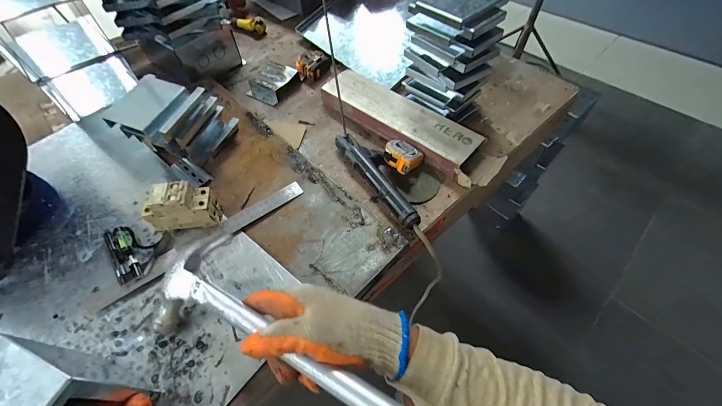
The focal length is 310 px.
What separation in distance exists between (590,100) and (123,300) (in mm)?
1086

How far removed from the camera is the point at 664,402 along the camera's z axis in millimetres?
1074

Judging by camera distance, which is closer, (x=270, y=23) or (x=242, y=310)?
(x=242, y=310)

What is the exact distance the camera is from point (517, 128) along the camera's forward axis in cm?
56.7

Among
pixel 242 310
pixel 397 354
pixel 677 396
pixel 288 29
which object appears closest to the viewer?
pixel 397 354

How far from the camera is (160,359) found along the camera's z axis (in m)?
0.358

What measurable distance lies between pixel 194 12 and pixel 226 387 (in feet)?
2.071

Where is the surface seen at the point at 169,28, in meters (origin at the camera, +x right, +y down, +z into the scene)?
(-0.347, -0.315, 0.569)

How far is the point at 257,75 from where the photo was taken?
2.109 feet

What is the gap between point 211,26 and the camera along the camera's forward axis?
2.050 ft

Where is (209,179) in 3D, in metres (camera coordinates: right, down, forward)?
(-0.242, -0.037, 0.502)

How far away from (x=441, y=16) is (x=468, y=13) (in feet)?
0.123

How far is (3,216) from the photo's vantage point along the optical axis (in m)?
0.378

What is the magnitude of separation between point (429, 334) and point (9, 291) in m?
0.531

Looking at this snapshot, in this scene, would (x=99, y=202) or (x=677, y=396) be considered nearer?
(x=99, y=202)

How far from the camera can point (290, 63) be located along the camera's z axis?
695 millimetres

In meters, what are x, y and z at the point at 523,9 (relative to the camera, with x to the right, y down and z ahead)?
(1.034, -1.234, 2.000)

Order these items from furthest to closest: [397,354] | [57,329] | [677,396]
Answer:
[677,396] > [57,329] > [397,354]

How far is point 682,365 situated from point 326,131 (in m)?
1.348

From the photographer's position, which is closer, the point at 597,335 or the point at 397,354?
the point at 397,354

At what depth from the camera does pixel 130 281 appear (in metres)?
0.403

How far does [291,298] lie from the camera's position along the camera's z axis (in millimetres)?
310

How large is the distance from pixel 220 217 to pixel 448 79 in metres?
0.424
